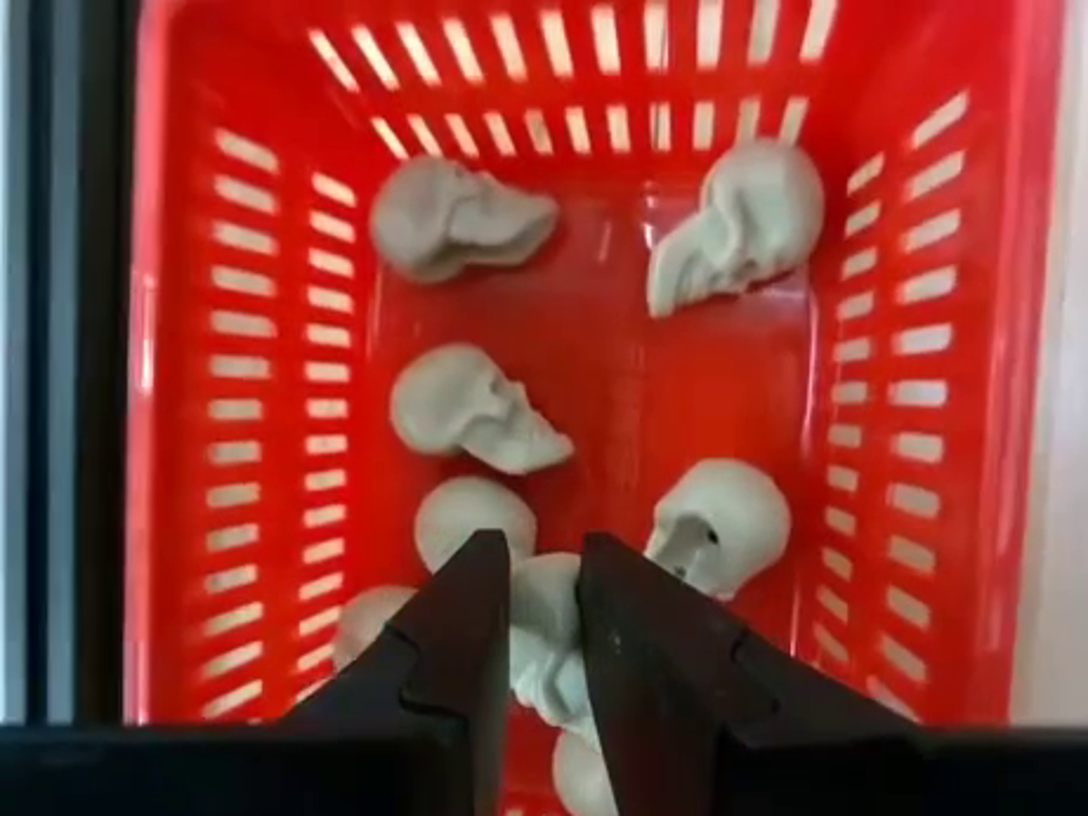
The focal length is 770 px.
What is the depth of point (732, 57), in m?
0.107
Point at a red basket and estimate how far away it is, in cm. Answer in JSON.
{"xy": [850, 378], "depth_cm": 12.3}
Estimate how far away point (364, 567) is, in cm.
15.7
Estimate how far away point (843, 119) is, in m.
0.117
